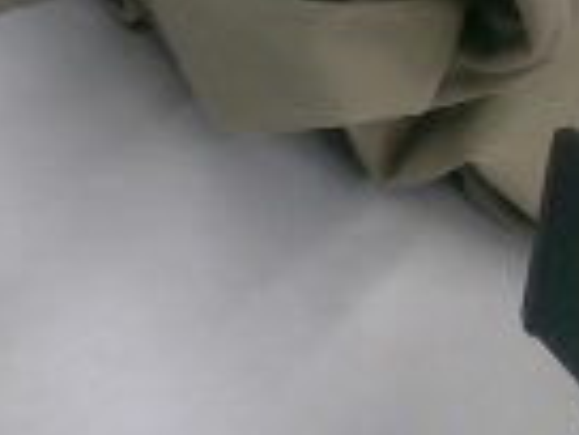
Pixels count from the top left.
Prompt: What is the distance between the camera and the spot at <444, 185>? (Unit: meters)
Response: 0.227m

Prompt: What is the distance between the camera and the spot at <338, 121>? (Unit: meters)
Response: 0.173m

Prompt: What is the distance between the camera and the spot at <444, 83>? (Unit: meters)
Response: 0.188m

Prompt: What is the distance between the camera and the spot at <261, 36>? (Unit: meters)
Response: 0.169m

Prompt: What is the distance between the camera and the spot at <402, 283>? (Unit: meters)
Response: 0.210m

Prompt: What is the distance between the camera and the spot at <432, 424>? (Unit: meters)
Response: 0.199m

